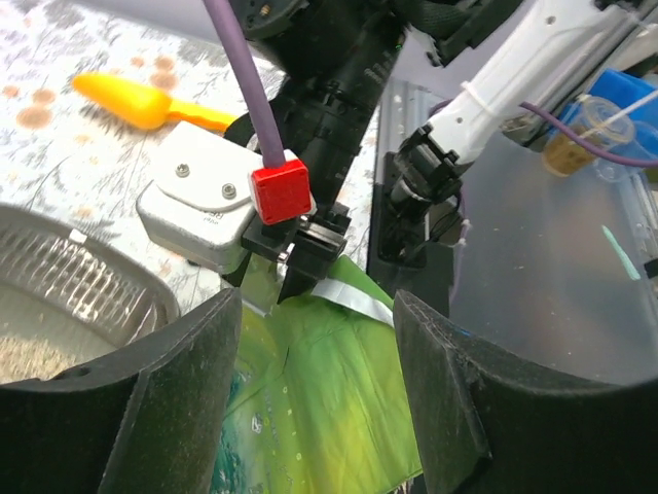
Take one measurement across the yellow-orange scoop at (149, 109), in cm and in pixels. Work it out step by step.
True span ≈ 5.4 cm
Edge pixels: (143, 128), (157, 90)
Span in the image = √((157 - 143)² + (128 - 90)²) = 40 px
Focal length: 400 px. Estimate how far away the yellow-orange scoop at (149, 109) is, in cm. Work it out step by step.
Distance from the camera = focal length · true span / span in the image = 400 · 5.4 / 40 = 54.0 cm
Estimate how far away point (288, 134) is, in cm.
21.5
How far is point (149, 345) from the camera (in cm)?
9.3
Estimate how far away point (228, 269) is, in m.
0.160
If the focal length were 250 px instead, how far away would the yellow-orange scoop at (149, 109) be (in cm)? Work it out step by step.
Distance from the camera = focal length · true span / span in the image = 250 · 5.4 / 40 = 33.8 cm
